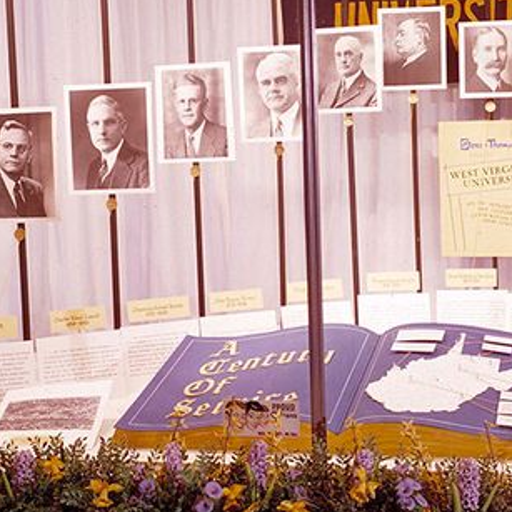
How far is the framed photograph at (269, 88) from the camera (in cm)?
356.2
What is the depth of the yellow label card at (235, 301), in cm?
360.4
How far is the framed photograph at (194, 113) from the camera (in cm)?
340.0
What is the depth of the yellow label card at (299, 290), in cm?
385.5
